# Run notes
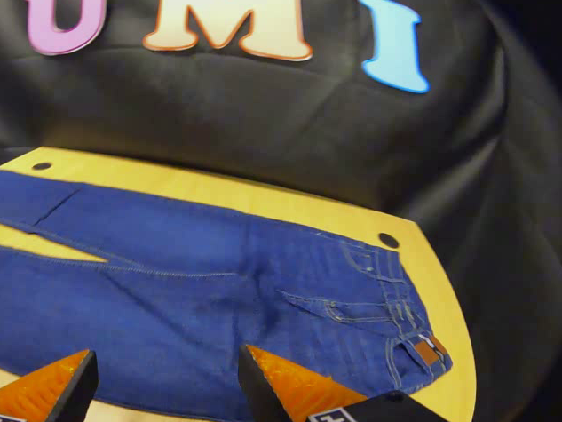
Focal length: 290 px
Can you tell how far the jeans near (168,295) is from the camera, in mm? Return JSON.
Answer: {"result_mm": 319}
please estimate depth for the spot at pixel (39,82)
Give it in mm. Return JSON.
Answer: {"result_mm": 494}
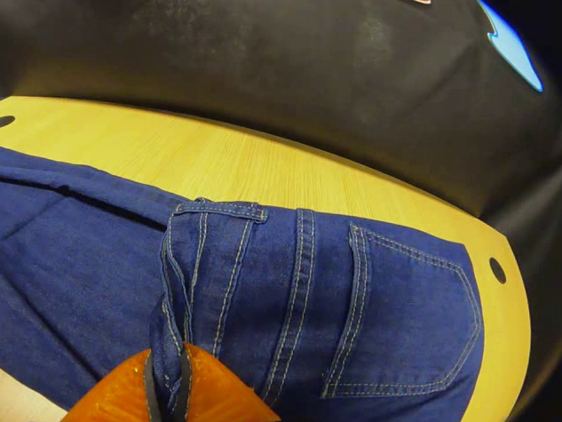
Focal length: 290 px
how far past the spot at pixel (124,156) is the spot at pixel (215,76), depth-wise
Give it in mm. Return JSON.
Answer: {"result_mm": 59}
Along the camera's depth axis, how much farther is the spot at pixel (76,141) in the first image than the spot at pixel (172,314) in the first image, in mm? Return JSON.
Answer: {"result_mm": 311}
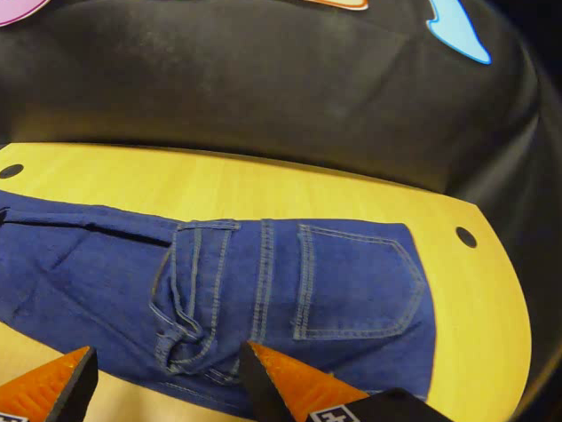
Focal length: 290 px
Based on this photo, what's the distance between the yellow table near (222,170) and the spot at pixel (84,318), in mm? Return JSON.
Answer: {"result_mm": 335}
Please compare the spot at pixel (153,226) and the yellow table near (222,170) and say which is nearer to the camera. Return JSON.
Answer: {"result": "spot at pixel (153,226)"}
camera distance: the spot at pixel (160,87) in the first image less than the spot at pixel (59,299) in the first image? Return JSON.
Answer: {"result": false}
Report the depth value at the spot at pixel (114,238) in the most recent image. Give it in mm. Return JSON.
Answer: {"result_mm": 280}
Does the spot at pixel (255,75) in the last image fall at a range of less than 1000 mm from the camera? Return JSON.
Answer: {"result": true}
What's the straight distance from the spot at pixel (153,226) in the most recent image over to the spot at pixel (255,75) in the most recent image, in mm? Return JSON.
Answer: {"result_mm": 294}
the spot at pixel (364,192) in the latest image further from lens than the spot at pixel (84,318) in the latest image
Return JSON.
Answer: {"result": true}
